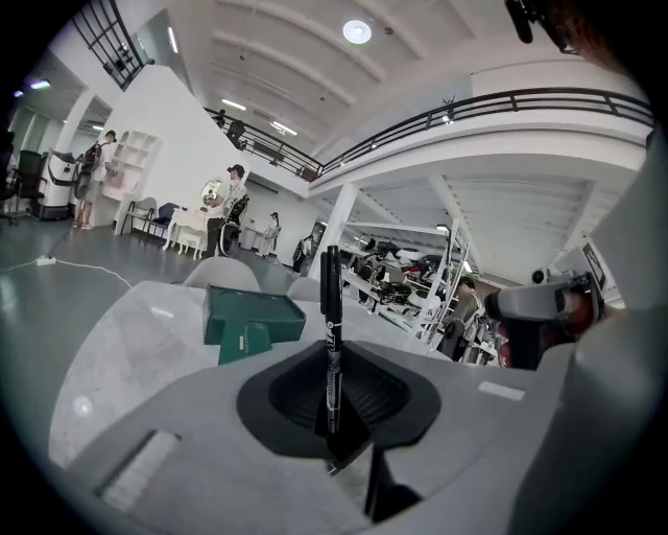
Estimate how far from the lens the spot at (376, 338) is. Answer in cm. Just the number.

64.7

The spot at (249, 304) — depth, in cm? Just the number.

38.1

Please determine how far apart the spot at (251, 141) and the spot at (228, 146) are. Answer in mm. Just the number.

2453

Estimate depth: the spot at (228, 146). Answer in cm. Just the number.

247.5

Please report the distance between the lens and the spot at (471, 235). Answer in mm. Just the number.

3057

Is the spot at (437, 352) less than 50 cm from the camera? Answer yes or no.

No.

